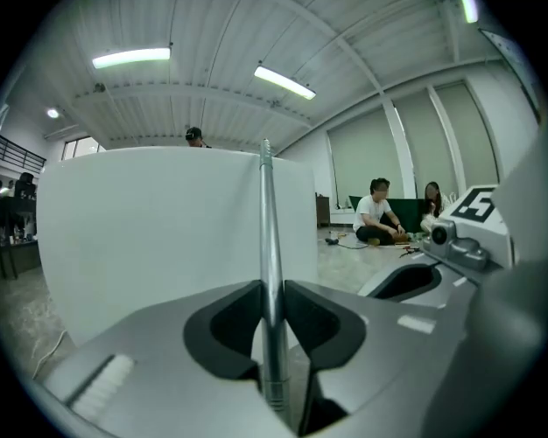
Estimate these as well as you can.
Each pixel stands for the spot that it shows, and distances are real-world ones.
The Euclidean distance from the spot at (295, 123) to the spot at (382, 251) measures 12 feet.
Weighing the spot at (295, 123) against the spot at (382, 251) for camera distance, the nearer is the spot at (382, 251).
As the crow flies, the spot at (347, 271) to the spot at (277, 108) is 11 feet.
Between the spot at (291, 138) and the spot at (343, 180), the lens is nearest to the spot at (343, 180).
In this photo, of the spot at (337, 209) and the spot at (347, 271), the more distant one is the spot at (337, 209).
Relative to the camera, the spot at (277, 108) sits at a depth of 8 feet.
